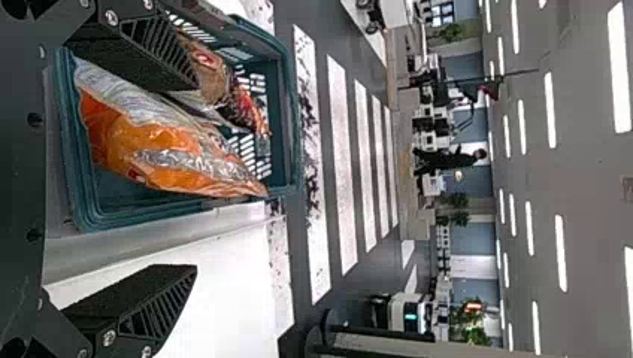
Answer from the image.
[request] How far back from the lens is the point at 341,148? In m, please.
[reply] 3.47 meters
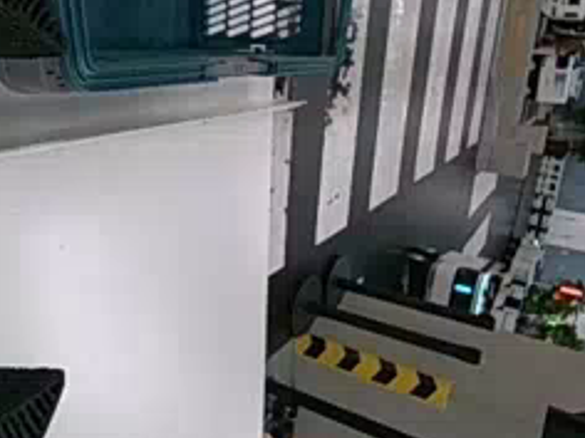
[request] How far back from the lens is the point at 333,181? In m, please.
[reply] 2.84 meters
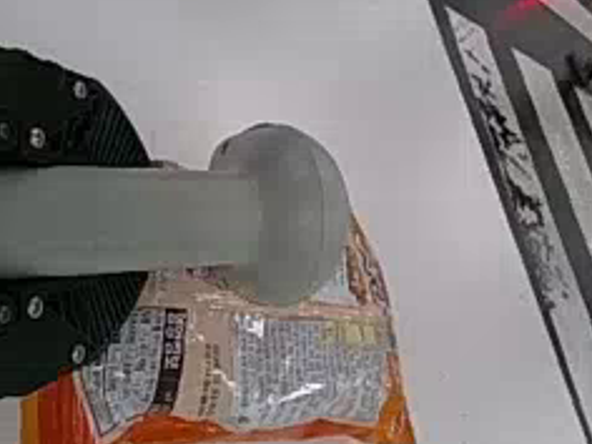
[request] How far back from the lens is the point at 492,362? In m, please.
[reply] 0.49 meters
